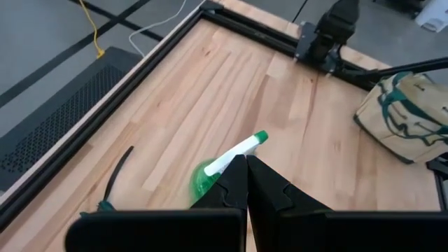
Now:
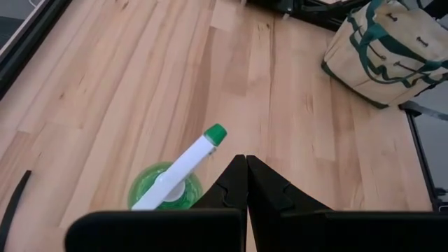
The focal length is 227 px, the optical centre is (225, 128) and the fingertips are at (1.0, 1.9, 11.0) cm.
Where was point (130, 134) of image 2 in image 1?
[197, 137]
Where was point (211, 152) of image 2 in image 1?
[255, 147]
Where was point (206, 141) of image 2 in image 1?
[254, 139]
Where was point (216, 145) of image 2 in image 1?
[260, 143]
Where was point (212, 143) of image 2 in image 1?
[258, 141]
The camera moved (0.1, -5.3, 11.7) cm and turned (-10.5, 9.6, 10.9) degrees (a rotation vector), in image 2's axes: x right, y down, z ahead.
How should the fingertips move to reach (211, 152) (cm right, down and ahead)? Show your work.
In image 1: (255, 147)
Lens distortion: small
Corrected for the turn = (255, 147) rotated by (10.5, -9.6, -10.9) degrees = (216, 103)
Shift in y = 103 - 152 = -49 px
Pixels from centre = 103 - 128 = -25 px
Depth = (focal length * move down - pixels from centre * move ahead) / shift = (227 * (-5.3) - (-25) * 11.7) / (-49) = (-1203.1 - (-292.5)) / (-49) = -910.6 / (-49) = 18.6 cm
Right of the camera = (x - centre x) * depth / focal length = (211 - 225) * 18.6 / 227 = -1.1 cm
Down from the camera = (y - centre y) * depth / focal length = (152 - 128) * 18.6 / 227 = 2.0 cm
Offset = (right, down, depth) - fingertips = (-1.1, 2.0, 18.6) - (1.0, 1.9, 11.0) = (-2.1, 0.1, 7.6) cm
If I closed now, would that point be between the fingertips? no
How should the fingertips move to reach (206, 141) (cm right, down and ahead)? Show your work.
In image 1: (254, 139)
Lens distortion: small
Corrected for the turn = (254, 139) rotated by (10.5, -9.6, -10.9) degrees = (214, 95)
Shift in y = 95 - 141 = -46 px
Pixels from centre = 95 - 128 = -33 px
Depth = (focal length * move down - pixels from centre * move ahead) / shift = (227 * (-5.3) - (-33) * 11.7) / (-46) = (-1203.1 - (-386.1)) / (-46) = -817 / (-46) = 17.8 cm
Right of the camera = (x - centre x) * depth / focal length = (206 - 225) * 17.8 / 227 = -1.5 cm
Down from the camera = (y - centre y) * depth / focal length = (141 - 128) * 17.8 / 227 = 1.0 cm
Offset = (right, down, depth) - fingertips = (-1.5, 1.0, 17.8) - (1.0, 1.9, 11.0) = (-2.5, -0.9, 6.8) cm
If I closed now, would that point be between the fingertips? no
